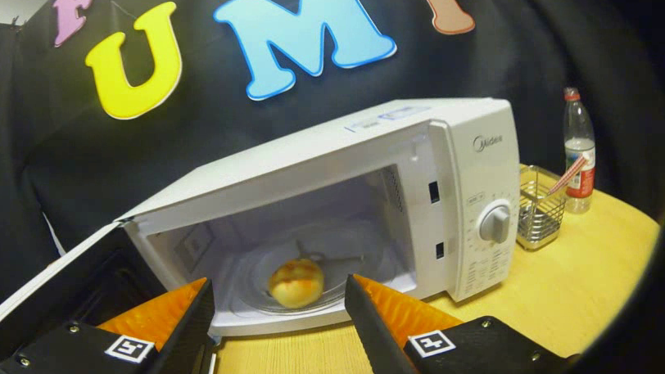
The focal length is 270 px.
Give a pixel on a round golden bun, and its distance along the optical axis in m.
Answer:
[296,282], 0.284 m

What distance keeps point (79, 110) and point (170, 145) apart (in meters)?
0.339

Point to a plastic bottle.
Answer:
(579, 149)

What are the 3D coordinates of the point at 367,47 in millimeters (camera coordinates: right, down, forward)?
(93, -350, 517)

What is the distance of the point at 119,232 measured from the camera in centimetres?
17.7

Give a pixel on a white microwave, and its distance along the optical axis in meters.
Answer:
(403, 149), 0.200 meters

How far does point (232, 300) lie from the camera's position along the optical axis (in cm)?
32.2

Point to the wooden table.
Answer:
(567,297)

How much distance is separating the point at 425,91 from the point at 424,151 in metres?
0.437

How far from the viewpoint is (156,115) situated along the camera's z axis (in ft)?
1.681

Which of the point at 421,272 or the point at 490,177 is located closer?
the point at 490,177

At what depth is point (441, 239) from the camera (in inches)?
9.61

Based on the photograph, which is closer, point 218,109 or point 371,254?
point 371,254

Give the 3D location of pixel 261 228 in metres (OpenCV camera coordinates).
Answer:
(-0.128, 0.089, 0.476)

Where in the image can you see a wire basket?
(538, 209)

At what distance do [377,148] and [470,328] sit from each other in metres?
0.151

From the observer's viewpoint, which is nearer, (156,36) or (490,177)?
(490,177)

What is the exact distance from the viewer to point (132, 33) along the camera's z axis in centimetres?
43.4

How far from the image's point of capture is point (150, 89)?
0.490 meters

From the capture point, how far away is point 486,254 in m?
0.229

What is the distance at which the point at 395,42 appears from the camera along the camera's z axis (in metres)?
0.513

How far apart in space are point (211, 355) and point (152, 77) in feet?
2.184
